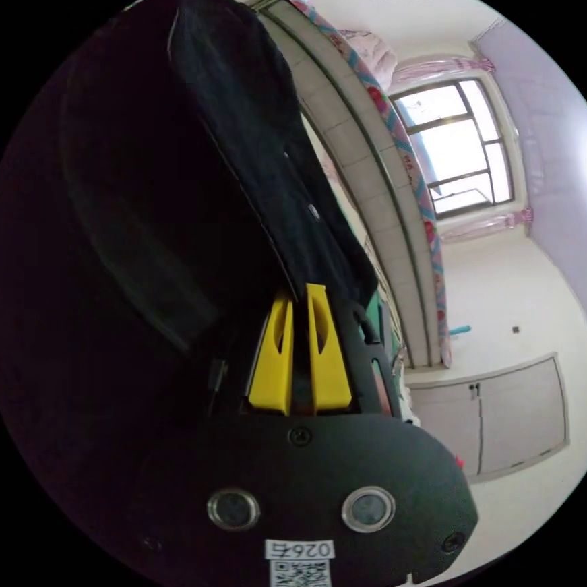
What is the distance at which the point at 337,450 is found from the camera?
0.133ft

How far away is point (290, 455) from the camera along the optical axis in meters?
0.041

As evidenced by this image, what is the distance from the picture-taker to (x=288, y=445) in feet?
0.140

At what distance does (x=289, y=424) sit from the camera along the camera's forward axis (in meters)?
0.048

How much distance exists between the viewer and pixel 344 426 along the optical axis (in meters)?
0.046
